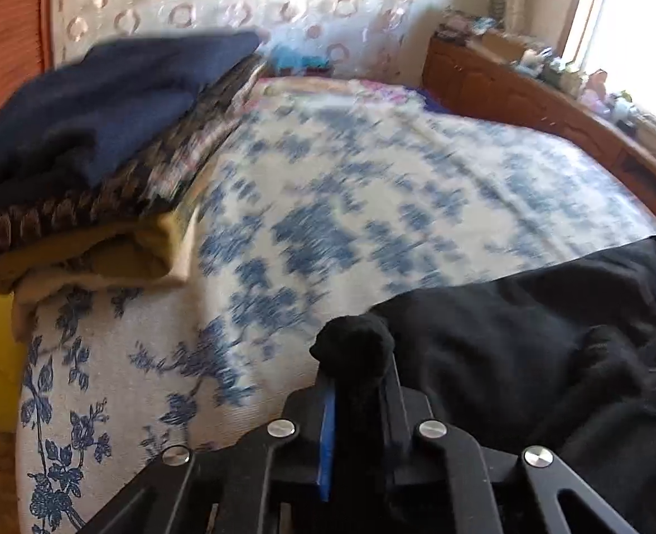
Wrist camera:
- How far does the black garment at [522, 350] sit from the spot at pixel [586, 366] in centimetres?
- They're about 3.9 cm apart.
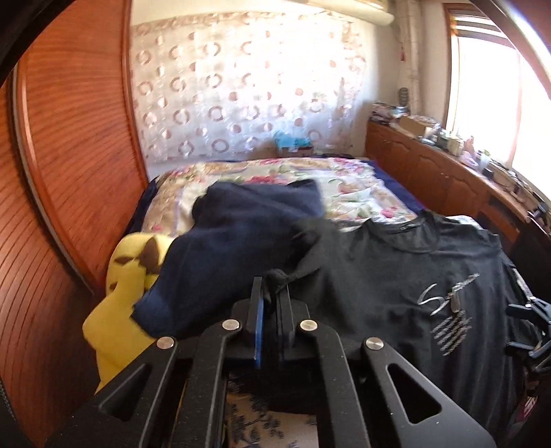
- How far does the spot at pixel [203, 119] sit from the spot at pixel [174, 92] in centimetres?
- They're about 39.1 cm apart.
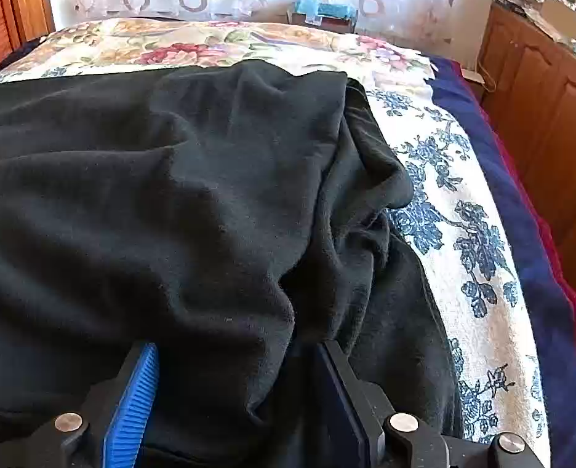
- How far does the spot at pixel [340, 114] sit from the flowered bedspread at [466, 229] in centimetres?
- They're about 8.5 cm apart.
